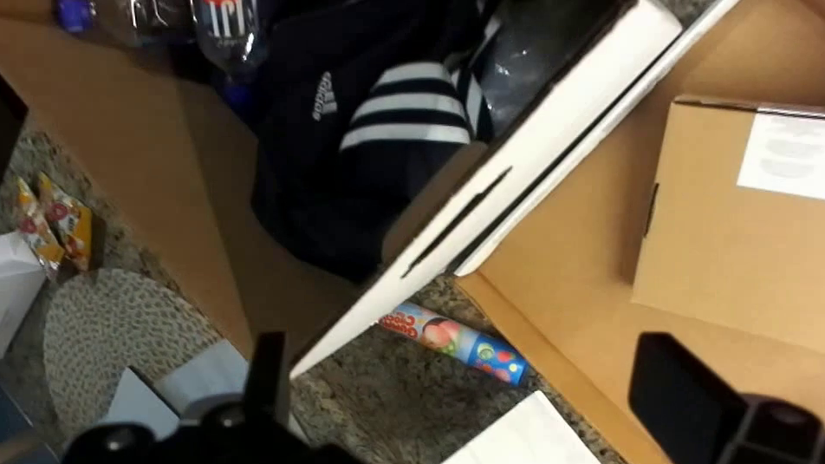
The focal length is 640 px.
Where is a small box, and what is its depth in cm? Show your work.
Pixel: (768, 260)
Opposite edges: (764, 335), (785, 106)
Size in the image = √((785 - 764)² + (335 - 106)²) = 230 px
True size ≈ 16.7 cm
Distance from the camera = focal length · true size / size in the image = 640 · 16.7 / 230 = 46.5 cm
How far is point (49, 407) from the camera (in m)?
0.884
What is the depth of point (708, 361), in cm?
52.9
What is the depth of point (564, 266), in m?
0.566
